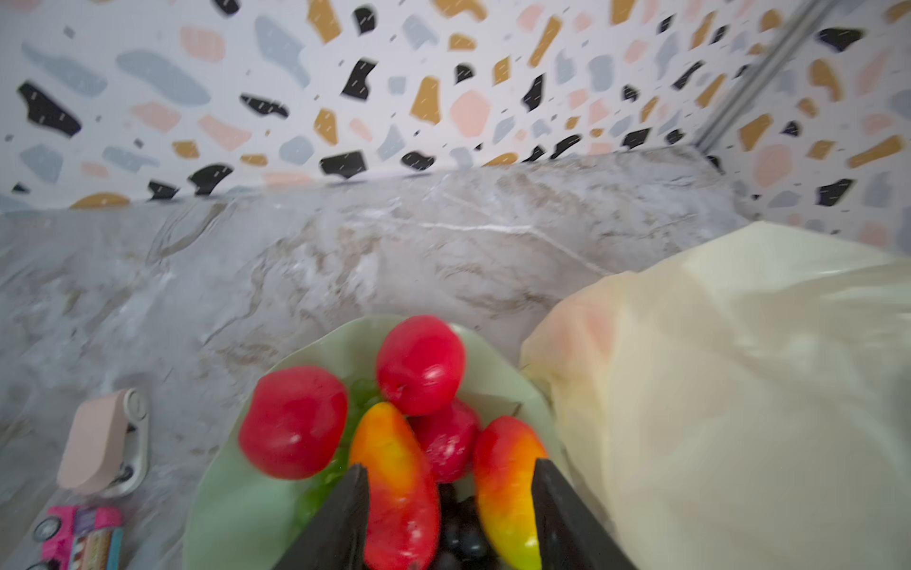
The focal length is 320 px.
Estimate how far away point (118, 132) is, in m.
0.300
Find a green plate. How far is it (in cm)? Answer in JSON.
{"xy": [242, 513], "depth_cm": 18.6}
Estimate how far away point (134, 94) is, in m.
0.283
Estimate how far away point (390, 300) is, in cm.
32.7
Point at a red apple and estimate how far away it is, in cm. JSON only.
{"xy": [447, 430], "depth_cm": 21.7}
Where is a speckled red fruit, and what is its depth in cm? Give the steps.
Pixel: (422, 351)
Endpoints: (387, 400), (454, 333)
Size in the image = sqrt((454 - 387)^2 + (400 - 333)^2) = 95 px
True size ≈ 5.8 cm
Depth = focal length * true size / size in the image = 320 * 5.8 / 95 = 19.5 cm
